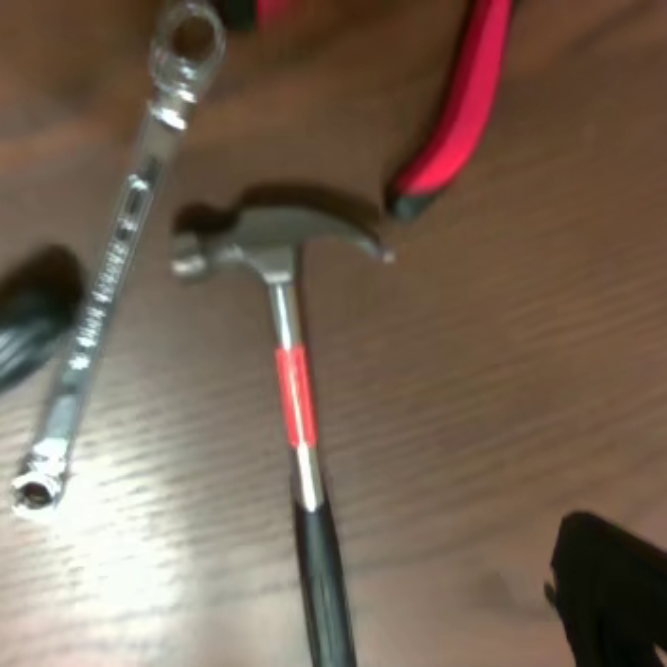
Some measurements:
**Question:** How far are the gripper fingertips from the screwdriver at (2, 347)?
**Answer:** Roughly 4.6 inches

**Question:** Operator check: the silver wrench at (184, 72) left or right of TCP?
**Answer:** Left

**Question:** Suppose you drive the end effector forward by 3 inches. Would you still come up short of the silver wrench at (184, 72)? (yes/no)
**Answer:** Yes

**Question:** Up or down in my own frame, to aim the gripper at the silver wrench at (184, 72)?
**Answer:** Up

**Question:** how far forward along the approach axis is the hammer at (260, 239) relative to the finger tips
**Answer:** Roughly 4.3 inches

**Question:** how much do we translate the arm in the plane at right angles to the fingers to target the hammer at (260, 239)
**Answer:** Right 0.1 inches / up 0.8 inches

